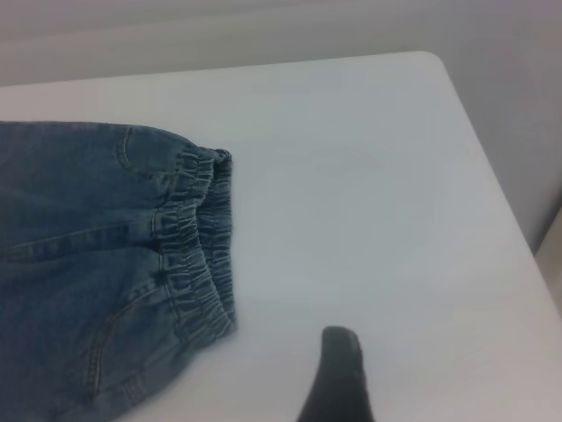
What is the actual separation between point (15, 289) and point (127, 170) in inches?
6.45

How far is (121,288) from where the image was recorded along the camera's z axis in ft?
1.622

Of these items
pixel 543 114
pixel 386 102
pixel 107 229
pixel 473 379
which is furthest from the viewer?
pixel 543 114

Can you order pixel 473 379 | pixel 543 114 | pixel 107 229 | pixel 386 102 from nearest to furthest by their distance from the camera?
pixel 473 379, pixel 107 229, pixel 386 102, pixel 543 114

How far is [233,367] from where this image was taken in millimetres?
456

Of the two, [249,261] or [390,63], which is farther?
[390,63]

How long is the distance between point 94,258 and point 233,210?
0.144m

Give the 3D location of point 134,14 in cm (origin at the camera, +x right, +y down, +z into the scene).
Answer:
(-20.4, -27.3, 77.2)

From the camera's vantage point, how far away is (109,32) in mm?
785

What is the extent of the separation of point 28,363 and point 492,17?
72.0 centimetres

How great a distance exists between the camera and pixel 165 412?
0.433 m

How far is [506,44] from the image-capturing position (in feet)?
2.660

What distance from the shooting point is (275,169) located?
605 millimetres

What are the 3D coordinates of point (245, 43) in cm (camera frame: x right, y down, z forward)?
(-5.3, -24.7, 81.6)

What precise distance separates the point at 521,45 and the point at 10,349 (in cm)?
76.7

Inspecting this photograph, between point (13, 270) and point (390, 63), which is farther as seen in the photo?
point (390, 63)

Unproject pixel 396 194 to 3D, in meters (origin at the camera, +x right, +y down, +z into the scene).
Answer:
(0.120, -0.017, 0.571)

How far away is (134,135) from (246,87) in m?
0.166

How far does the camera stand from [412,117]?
0.655 m

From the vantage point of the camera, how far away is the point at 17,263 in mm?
525

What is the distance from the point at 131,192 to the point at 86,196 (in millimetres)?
46

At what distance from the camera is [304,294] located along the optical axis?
0.497m
